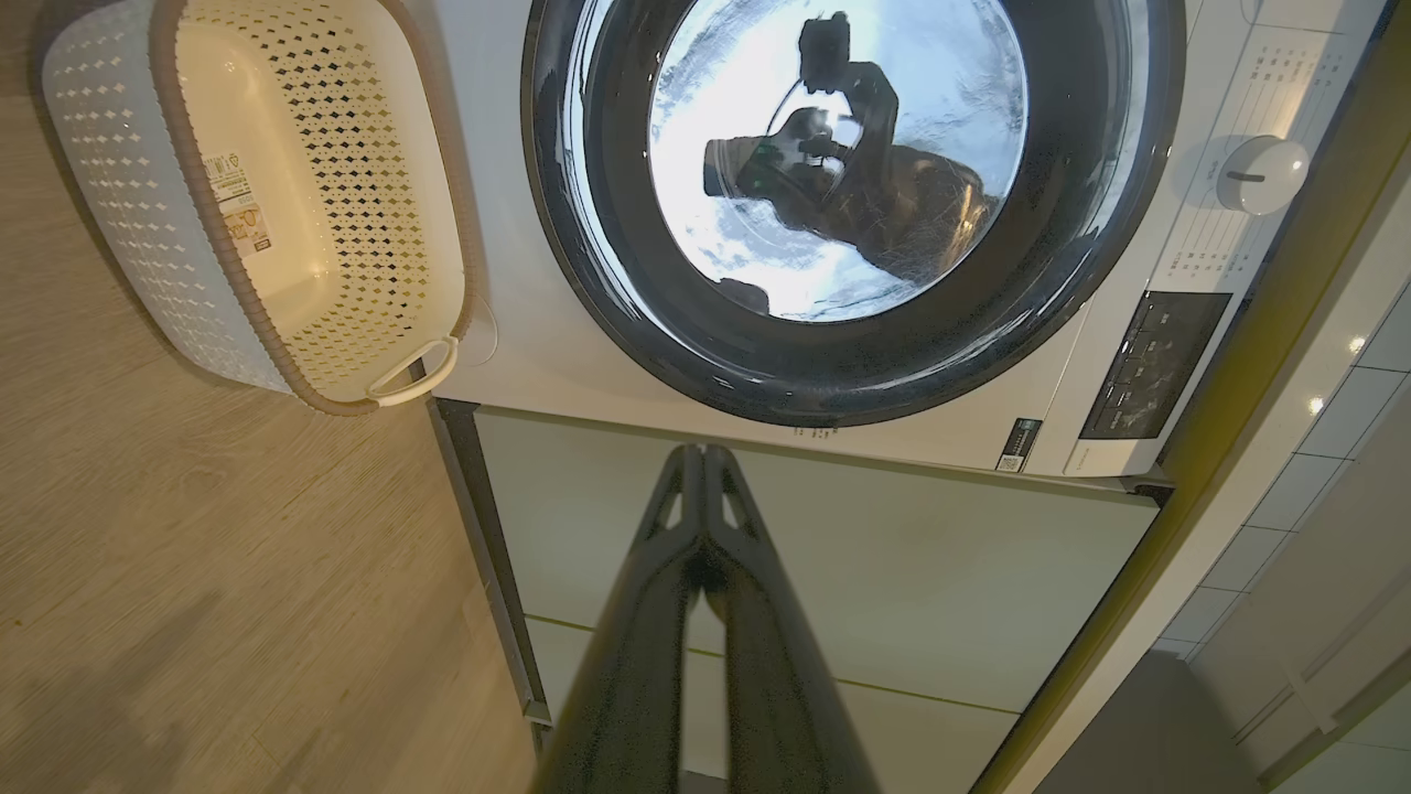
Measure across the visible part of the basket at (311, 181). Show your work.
True span ≈ 26.9 cm
Endpoints: (117, 259), (454, 124)
Span in the image = √((454 − 117)² + (259 − 124)²) = 363 px
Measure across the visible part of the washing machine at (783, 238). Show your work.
True span ≈ 70.6 cm
Endpoints: (483, 238), (1272, 238)
Span in the image = 1272 − 483 = 789 px
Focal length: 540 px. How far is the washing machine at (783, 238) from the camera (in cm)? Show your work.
Distance = focal length × true span / span in the image = 540 × 70.6 / 789 = 48.3 cm
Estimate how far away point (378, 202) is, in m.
0.51
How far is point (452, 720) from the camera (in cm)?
86.5
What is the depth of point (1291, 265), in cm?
41.4
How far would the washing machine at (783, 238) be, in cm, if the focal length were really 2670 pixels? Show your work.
Distance = focal length × true span / span in the image = 2670 × 70.6 / 789 = 238.9 cm
